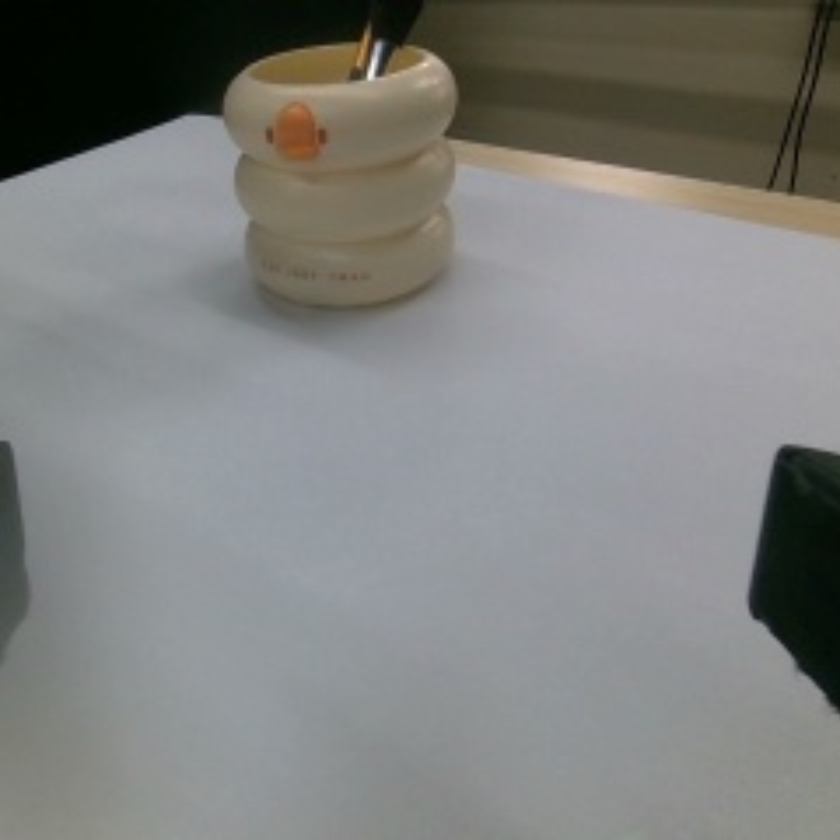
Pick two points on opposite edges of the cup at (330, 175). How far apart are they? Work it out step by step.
Real size ≈ 9.6 cm
Edge pixels: (236, 175), (453, 175)
Size in the image = 453 - 236 = 217 px
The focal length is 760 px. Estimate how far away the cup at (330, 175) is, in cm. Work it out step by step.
Distance from the camera = focal length × real size / size in the image = 760 × 9.6 / 217 = 33.6 cm
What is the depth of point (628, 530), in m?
0.224
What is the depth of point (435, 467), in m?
0.256
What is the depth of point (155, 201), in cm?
49.8
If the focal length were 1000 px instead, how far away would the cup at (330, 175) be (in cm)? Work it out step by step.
Distance from the camera = focal length × real size / size in the image = 1000 × 9.6 / 217 = 44.2 cm
